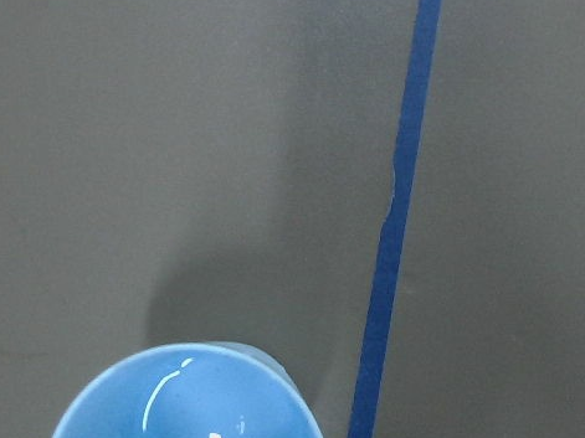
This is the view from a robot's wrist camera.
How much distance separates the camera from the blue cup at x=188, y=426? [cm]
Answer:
around 23.7 centimeters
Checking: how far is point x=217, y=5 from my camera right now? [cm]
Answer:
around 25.8 centimeters
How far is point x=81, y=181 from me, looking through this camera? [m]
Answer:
around 0.252 meters
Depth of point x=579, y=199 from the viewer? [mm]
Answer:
around 248 millimeters
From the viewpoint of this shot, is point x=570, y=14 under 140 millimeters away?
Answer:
no
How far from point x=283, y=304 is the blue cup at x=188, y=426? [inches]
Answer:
around 2.4 inches
